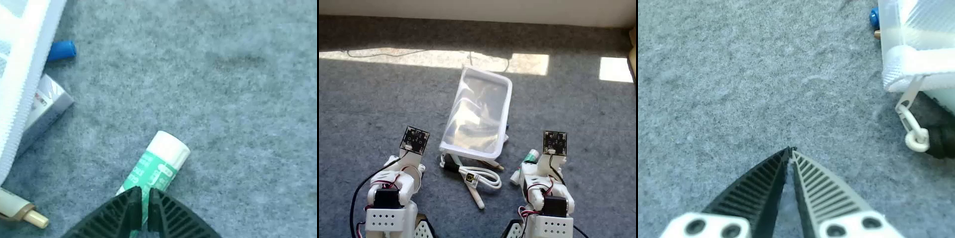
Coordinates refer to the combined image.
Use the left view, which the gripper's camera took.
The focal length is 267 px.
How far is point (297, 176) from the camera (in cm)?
14.1
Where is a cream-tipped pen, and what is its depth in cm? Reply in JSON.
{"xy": [13, 211], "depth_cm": 13.2}
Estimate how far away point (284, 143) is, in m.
0.145
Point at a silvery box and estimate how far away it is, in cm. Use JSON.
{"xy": [46, 107], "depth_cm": 13.9}
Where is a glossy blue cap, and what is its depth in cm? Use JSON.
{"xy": [61, 50], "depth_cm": 15.2}
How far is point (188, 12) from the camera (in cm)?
16.3
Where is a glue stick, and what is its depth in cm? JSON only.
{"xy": [162, 162], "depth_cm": 12.6}
